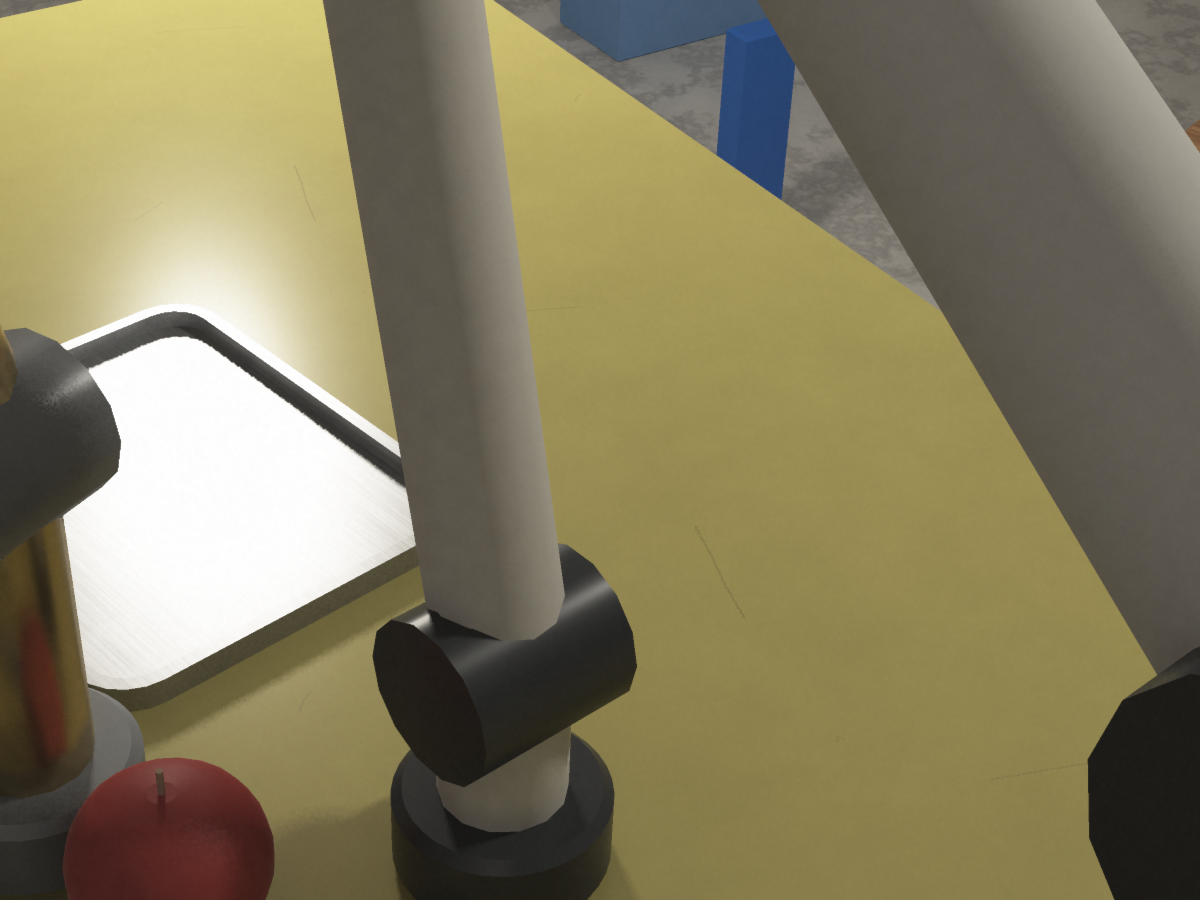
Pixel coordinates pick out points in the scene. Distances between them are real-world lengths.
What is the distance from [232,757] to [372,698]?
0.201 ft

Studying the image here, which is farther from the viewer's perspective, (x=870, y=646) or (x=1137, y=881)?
(x=870, y=646)

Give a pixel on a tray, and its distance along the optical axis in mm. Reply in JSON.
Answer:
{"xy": [221, 506], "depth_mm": 914}

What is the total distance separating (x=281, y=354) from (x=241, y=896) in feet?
1.26

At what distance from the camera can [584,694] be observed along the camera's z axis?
692mm

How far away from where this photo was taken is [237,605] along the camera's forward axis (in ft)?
2.82

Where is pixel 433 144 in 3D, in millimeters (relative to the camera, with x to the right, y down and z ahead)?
(-48, -88, 599)

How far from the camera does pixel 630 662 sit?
2.304 ft

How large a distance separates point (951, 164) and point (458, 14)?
0.982ft

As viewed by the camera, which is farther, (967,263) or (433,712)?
(433,712)

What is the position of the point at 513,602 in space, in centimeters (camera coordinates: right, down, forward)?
(-2.8, 4.9, 67.0)

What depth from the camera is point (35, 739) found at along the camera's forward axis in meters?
0.71

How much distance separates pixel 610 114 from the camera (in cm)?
123.7

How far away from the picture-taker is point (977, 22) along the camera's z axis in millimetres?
320

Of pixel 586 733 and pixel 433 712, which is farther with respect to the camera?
pixel 586 733

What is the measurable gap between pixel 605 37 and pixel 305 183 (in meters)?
2.14

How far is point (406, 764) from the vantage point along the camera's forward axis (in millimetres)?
746

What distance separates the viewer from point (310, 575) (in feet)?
2.88
